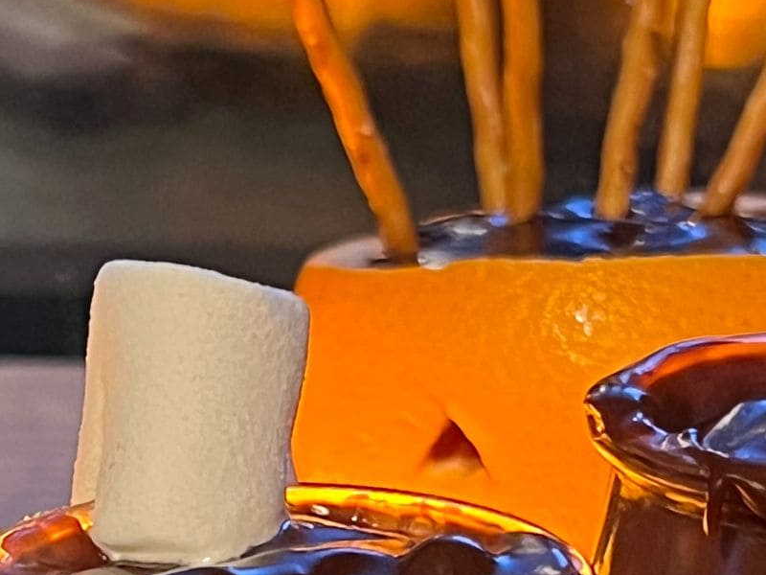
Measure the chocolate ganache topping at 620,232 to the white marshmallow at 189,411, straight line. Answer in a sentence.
The white marshmallow at 189,411 lies at a distance from the chocolate ganache topping at 620,232 of about 0.129 m.

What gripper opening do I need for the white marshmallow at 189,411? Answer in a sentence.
For the white marshmallow at 189,411, the width is 0.024 m.

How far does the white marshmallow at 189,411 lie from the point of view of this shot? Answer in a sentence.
The white marshmallow at 189,411 has a depth from the camera of 0.357 m.

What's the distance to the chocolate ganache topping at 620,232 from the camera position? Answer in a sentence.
By my estimate, the chocolate ganache topping at 620,232 is 0.470 m from the camera.

